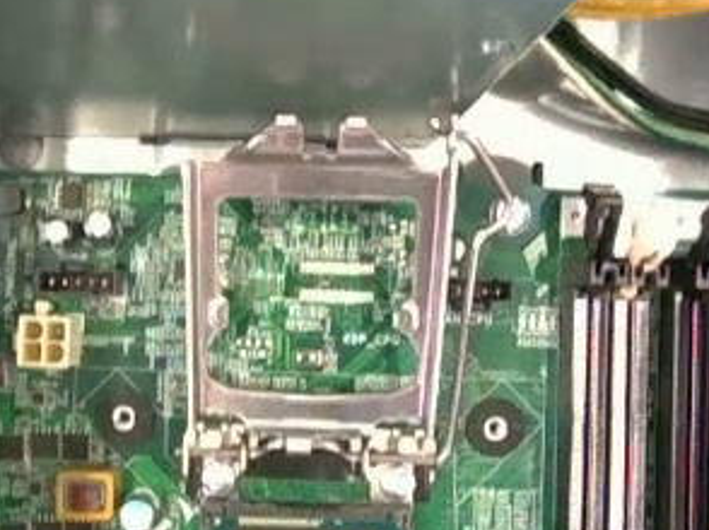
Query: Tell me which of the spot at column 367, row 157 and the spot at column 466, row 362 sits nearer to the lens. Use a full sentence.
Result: In the depth comparison of the spot at column 367, row 157 and the spot at column 466, row 362, the closer one is the spot at column 367, row 157.
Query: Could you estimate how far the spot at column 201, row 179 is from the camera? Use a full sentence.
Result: From the viewpoint of this photo, the spot at column 201, row 179 is 6.9 inches away.
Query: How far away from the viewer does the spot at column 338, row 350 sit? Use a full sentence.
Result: From the look of it, the spot at column 338, row 350 is 7.6 inches from the camera.
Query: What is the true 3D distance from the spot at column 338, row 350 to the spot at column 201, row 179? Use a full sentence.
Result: Measured in 3D, the distance from the spot at column 338, row 350 to the spot at column 201, row 179 is 1.8 inches.
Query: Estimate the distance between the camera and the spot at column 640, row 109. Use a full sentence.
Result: The spot at column 640, row 109 sits 7.7 inches from the camera.
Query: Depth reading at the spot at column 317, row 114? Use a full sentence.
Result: The camera sees the spot at column 317, row 114 at a depth of 6.9 inches.
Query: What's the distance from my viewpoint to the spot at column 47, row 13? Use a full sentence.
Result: In camera coordinates, the spot at column 47, row 13 has a depth of 4.6 inches.
